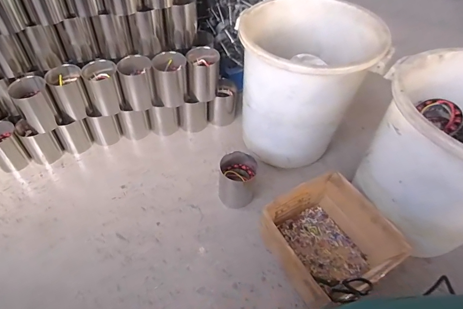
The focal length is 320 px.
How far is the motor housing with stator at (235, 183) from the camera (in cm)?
106.6
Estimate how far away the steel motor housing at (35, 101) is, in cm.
112.2
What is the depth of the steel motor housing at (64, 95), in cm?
116.0
